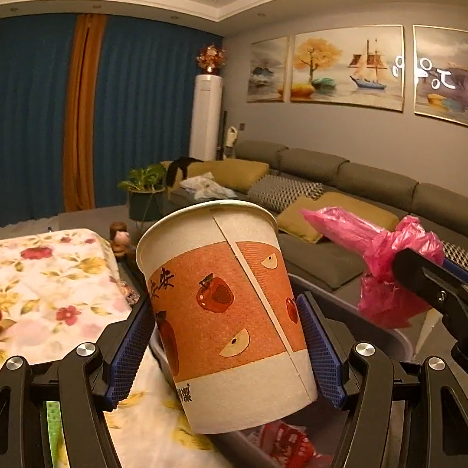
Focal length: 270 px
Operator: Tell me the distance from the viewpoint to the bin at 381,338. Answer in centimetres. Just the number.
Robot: 27.1
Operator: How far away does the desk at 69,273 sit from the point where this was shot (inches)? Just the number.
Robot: 15.8
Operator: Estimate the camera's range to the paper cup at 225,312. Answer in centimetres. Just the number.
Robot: 8.1
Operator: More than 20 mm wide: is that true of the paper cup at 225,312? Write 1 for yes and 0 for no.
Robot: 1
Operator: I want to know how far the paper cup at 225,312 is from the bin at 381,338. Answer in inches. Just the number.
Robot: 11.5
